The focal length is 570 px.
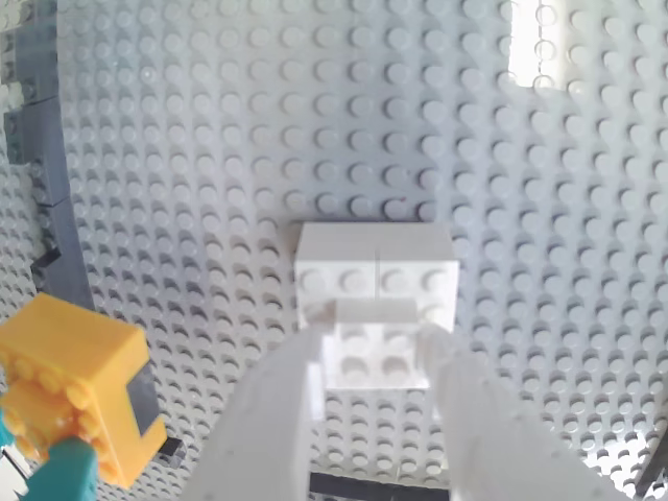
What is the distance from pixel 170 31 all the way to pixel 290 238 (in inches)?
2.54

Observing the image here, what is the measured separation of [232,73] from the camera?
0.134 metres

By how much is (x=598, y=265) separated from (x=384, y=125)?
0.212 ft

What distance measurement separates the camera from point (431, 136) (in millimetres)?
129

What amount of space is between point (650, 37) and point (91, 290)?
184 mm

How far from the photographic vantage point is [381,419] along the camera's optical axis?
161mm

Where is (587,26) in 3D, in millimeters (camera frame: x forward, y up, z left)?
(109, 45, -53)

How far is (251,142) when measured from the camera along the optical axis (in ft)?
0.460

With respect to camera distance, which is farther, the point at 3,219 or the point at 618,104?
the point at 3,219

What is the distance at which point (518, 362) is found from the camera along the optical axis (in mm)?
148

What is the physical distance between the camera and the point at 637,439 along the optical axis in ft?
0.483

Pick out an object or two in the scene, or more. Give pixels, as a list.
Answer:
- white brick (376,303)

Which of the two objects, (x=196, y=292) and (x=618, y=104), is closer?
(x=618, y=104)

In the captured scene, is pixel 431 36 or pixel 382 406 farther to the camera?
pixel 382 406

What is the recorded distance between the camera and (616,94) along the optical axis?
0.370 feet

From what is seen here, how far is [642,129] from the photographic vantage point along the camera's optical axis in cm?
11.4

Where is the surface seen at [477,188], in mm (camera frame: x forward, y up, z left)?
(132, 9, -30)

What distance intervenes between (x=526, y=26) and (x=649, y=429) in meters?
0.127
